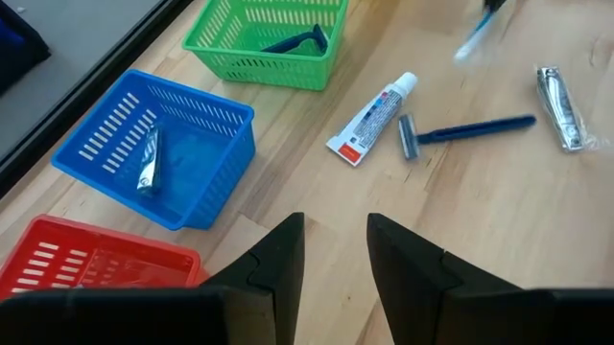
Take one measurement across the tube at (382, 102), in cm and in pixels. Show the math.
True size ≈ 10.1 cm
Edge pixels: (340, 155), (407, 72)
Size in the image = √((407 - 340)² + (155 - 72)²) = 107 px
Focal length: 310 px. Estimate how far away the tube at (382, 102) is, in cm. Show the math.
Distance from the camera = focal length · true size / size in the image = 310 · 10.1 / 107 = 29.3 cm
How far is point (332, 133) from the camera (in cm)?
29.7
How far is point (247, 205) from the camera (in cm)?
28.0
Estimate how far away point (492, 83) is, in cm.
29.3
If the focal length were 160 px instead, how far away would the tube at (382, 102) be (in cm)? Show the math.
Distance from the camera = focal length · true size / size in the image = 160 · 10.1 / 107 = 15.1 cm
